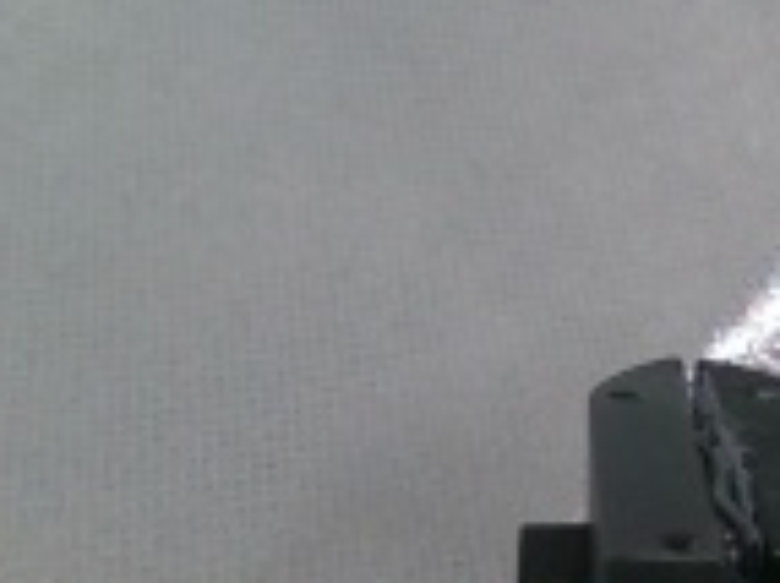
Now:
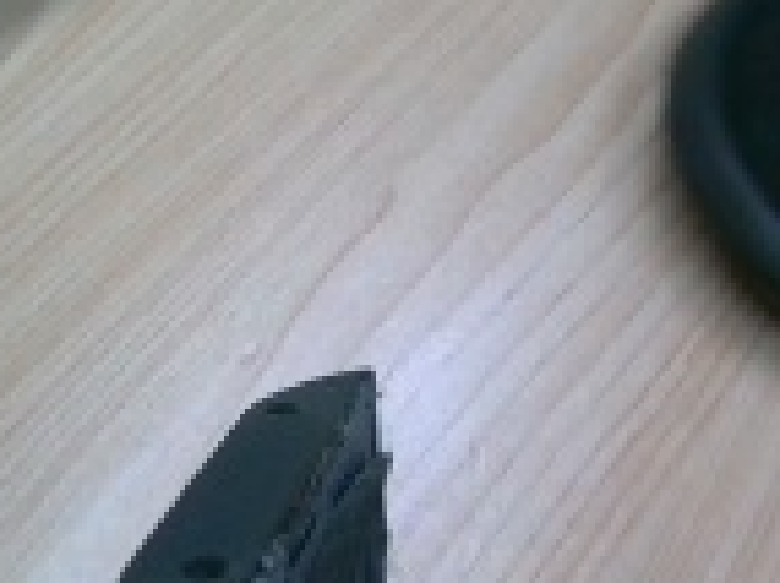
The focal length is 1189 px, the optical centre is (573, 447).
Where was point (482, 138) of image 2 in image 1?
out of view
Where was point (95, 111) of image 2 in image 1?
out of view
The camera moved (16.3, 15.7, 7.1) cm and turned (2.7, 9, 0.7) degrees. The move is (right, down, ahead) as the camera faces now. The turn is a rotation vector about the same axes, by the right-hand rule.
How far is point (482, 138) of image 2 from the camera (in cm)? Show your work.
In image 1: out of view, so can't triangulate
Depth by eye ≈ 26.8 cm
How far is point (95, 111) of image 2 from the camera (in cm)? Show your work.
In image 1: out of view, so can't triangulate
Depth by eye ≈ 24.6 cm
